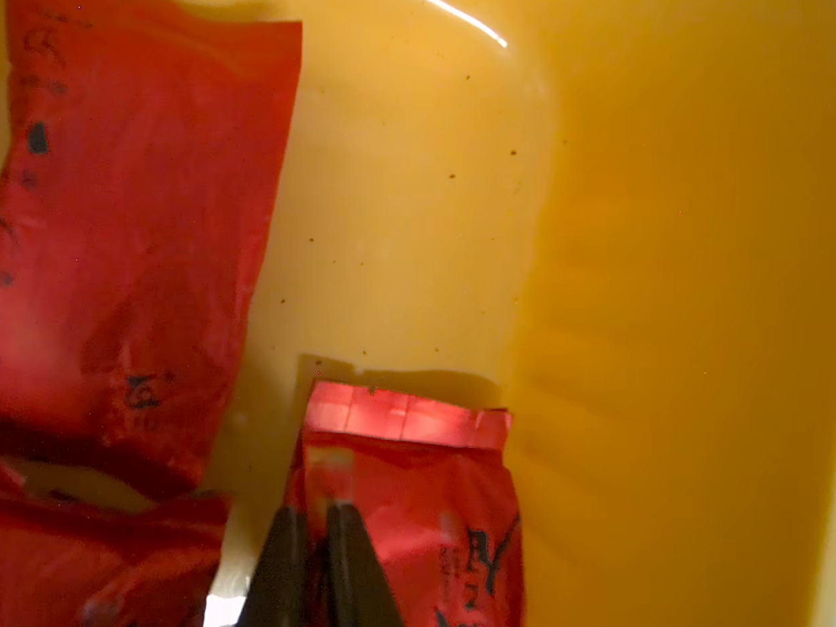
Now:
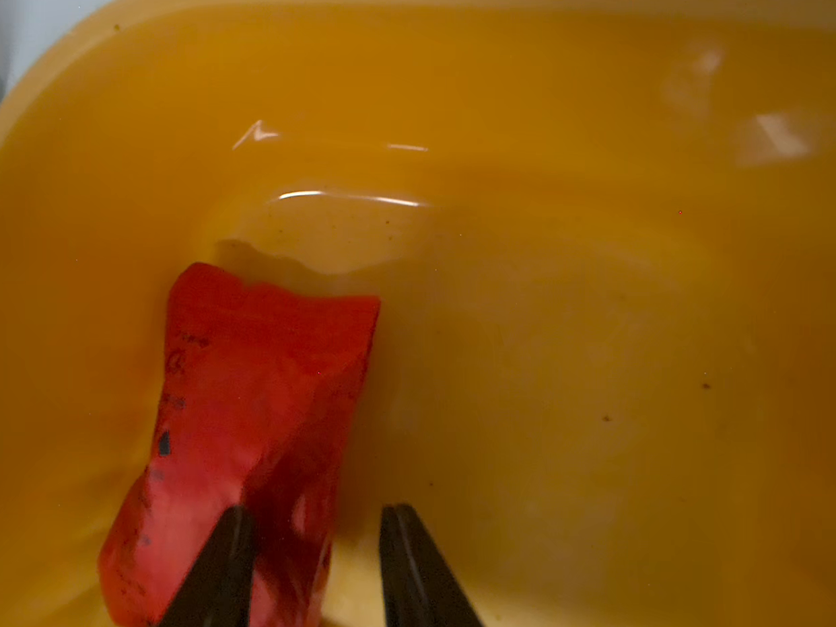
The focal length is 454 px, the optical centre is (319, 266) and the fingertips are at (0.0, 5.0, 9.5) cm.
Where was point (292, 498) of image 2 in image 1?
[219, 231]
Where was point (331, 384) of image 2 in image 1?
[264, 103]
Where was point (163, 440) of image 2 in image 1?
[35, 134]
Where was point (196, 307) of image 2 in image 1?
out of view
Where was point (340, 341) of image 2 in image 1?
[266, 58]
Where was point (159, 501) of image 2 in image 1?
[28, 219]
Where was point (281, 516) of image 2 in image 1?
[202, 251]
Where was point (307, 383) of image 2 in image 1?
[235, 98]
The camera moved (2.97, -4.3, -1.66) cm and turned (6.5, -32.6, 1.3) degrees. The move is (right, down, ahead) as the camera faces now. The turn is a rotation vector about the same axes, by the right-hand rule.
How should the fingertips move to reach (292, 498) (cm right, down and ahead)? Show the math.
Match in image 1: (219, 231)
Lens distortion: small
Without the rotation = (219, 231) rotated by (-6.5, 32.6, -1.3) degrees = (486, 283)
Disparity in y = 283 - 498 = -215 px
Pixels from centre = 283 - 266 = 17 px
Depth = (focal length * move down - pixels from centre * move ahead) / disparity = (454 * (-4.3) - 17 * (-1.66)) / (-215) = (-1952.2 - (-28.22)) / (-215) = -1923.98 / (-215) = 8.9 cm
Right of the camera ≈ -0.5 cm
Down from the camera ≈ 4.3 cm
From the fingertips = (right, down, depth) - fingertips = (-0.5, 4.3, 8.9) - (0.0, 5.0, 9.5) = (-0.5, -0.7, -0.6) cm
Between the fingers? yes
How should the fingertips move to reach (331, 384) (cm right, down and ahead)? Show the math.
Match in image 1: (264, 103)
Lens distortion: small
Without the rotation = (264, 103) rotated by (-6.5, 32.6, -1.3) degrees = (531, 146)
Disparity in y = 146 - 384 = -238 px
Pixels from centre = 146 - 266 = -120 px
Depth = (focal length * move down - pixels from centre * move ahead) / disparity = (454 * (-4.3) - (-120) * (-1.66)) / (-238) = (-1952.2 - 199.2) / (-238) = -2151.4 / (-238) = 9.0 cm
Right of the camera ≈ 0.2 cm
Down from the camera ≈ 2.2 cm
From the fingertips = (right, down, depth) - fingertips = (0.2, 2.2, 9.0) - (0.0, 5.0, 9.5) = (0.2, -2.8, -0.5) cm
Between the fingers? no
